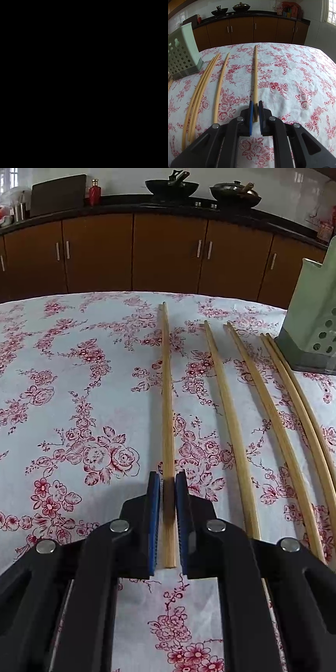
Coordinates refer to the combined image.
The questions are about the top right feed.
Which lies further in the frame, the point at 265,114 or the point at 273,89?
the point at 273,89

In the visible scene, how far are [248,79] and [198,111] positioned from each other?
123 millimetres

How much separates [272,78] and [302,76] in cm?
8.8

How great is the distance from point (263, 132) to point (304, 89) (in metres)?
0.138

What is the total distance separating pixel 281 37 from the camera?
48.48 inches

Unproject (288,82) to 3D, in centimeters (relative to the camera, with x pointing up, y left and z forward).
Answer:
(0.4, -7.9, 16.2)

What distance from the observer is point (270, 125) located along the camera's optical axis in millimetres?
72

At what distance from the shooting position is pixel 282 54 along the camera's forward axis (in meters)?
0.244

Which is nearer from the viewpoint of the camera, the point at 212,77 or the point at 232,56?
the point at 212,77

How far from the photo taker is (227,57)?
8.65 inches

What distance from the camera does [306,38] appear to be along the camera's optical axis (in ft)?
3.962

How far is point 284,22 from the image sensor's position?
99.7 cm

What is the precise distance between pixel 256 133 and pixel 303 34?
6.164 ft

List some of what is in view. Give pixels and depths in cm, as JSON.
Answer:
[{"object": "tight group", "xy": [197, 90], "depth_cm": 14.9}, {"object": "single stick", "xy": [220, 84], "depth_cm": 15.7}, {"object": "floral cloth", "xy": [301, 80], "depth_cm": 16.5}]

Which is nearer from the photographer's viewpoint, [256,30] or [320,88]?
[320,88]

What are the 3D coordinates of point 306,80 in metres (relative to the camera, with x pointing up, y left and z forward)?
(0.008, -0.133, 0.164)

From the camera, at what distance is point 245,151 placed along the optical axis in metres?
0.081

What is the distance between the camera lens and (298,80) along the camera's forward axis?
0.165 metres
